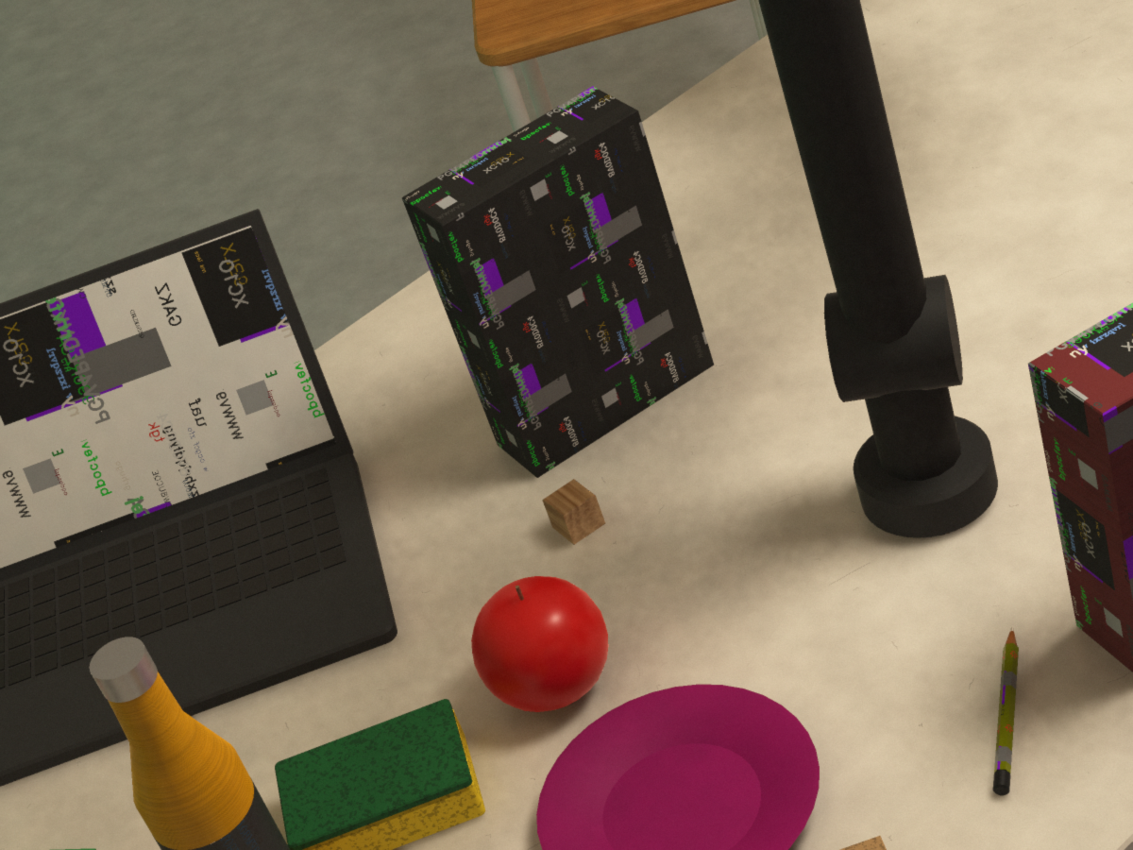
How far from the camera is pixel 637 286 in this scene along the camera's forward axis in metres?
1.465

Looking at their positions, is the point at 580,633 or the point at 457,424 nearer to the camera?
the point at 580,633

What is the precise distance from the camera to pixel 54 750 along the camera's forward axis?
1.389 meters

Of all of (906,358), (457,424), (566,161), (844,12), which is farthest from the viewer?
(457,424)

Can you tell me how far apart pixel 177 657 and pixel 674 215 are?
545 mm

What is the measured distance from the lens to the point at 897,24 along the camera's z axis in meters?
1.835

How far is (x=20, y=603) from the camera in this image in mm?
1520

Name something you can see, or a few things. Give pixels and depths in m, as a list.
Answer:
- sponge (380,784): 1.253 m
- plate (683,775): 1.231 m

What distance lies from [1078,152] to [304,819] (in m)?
0.783

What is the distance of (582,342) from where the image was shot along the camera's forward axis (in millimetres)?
1459

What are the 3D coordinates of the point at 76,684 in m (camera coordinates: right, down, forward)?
(-0.329, 0.174, 1.435)

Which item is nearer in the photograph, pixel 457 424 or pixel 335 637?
pixel 335 637

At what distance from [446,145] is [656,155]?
2033 mm

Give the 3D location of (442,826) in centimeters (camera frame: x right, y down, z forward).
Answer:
(-7.3, 23.5, 125.2)

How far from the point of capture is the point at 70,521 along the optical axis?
1545 mm

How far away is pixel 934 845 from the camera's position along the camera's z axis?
1148 millimetres

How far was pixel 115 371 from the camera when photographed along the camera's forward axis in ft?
5.012

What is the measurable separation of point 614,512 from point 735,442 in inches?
3.86
